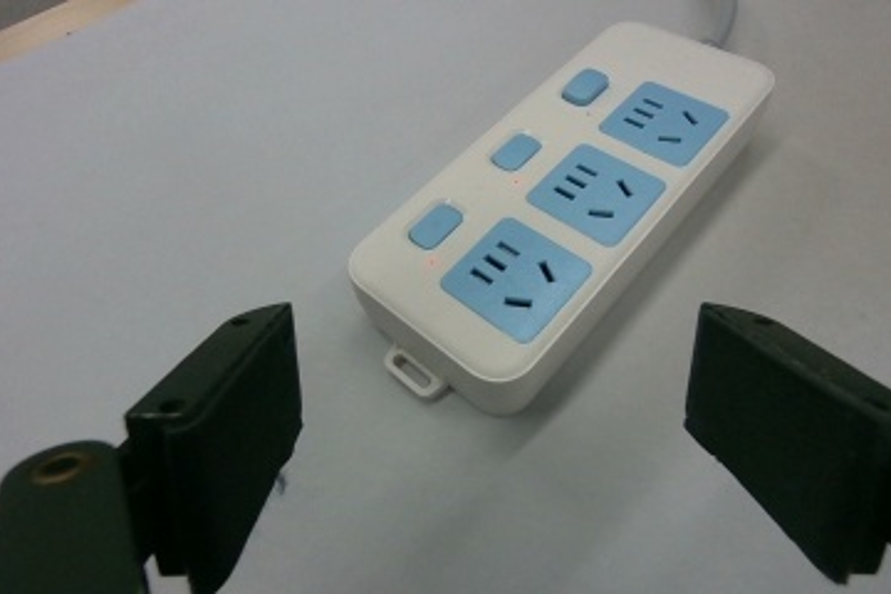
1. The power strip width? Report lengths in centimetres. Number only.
7.3
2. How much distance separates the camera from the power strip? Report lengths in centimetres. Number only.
16.7
